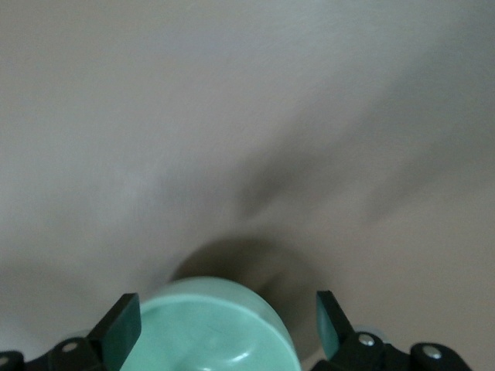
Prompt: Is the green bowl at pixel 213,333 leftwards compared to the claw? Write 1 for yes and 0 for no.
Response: 1

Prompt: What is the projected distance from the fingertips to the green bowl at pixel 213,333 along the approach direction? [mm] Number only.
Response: 64

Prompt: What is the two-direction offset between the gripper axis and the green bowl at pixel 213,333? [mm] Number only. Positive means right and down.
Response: -17, 64

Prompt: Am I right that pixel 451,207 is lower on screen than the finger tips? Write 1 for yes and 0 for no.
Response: 0

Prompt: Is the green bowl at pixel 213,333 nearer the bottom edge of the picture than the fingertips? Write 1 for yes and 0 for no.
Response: 1

